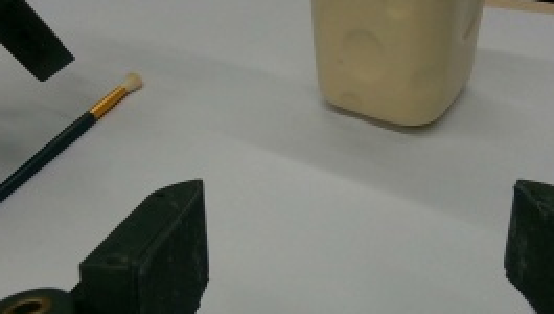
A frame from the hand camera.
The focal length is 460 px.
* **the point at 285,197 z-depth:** 23.2 cm
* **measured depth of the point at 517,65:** 31.1 cm
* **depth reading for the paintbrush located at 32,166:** 27.2 cm
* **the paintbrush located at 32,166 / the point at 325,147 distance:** 16.8 cm
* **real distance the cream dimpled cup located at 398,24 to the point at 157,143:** 15.6 cm
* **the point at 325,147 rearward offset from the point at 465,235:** 6.4 cm
